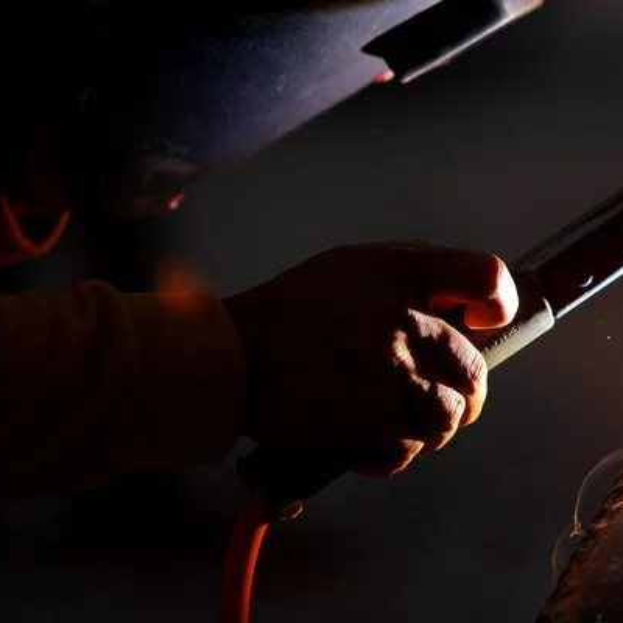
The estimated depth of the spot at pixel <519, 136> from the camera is 102.2 centimeters.
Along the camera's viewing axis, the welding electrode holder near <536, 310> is 61.9 centimeters out.
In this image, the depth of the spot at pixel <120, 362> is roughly 54.6 centimeters.
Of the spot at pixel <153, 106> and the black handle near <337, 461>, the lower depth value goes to the black handle near <337, 461>.
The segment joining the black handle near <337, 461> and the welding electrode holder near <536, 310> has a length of 11.8 centimeters.
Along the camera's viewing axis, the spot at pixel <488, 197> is 104.3 centimeters out.
